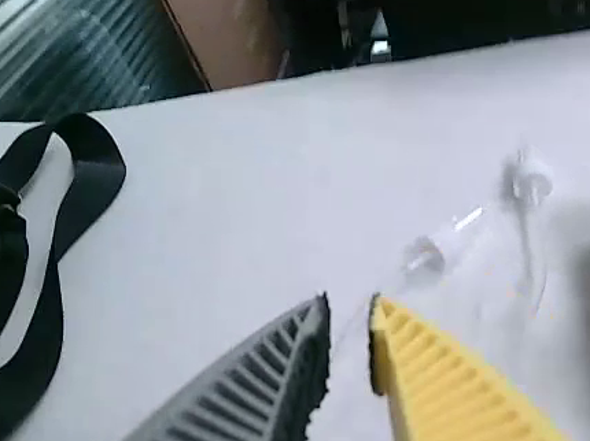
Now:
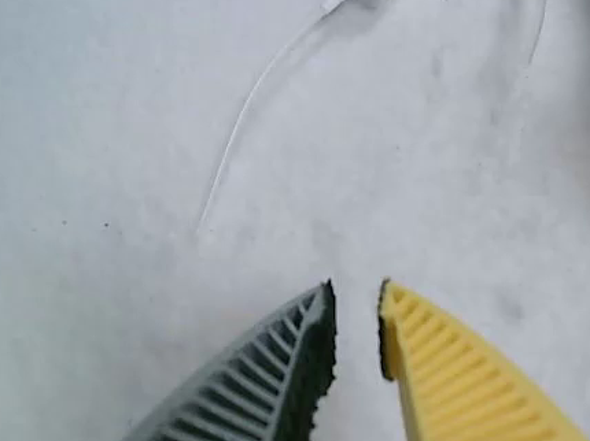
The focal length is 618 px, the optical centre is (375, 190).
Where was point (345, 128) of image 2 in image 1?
hidden
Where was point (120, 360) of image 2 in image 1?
out of view
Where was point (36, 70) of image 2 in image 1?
[216, 293]
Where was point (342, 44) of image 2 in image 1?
[418, 292]
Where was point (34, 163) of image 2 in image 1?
[212, 353]
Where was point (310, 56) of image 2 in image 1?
[398, 298]
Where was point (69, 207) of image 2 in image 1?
hidden
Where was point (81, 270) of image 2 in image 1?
hidden
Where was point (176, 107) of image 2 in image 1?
hidden
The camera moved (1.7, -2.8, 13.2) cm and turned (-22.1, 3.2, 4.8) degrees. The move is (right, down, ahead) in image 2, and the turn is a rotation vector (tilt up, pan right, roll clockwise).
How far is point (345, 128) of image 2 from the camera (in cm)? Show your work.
In image 1: hidden, so can't triangulate
Estimated depth ≈ 21.5 cm
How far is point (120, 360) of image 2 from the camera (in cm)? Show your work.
In image 1: out of view, so can't triangulate
Estimated depth ≈ 19.5 cm
